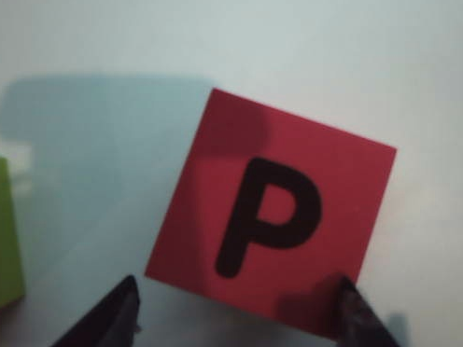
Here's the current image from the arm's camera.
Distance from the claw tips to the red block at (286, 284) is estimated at 0.011m.
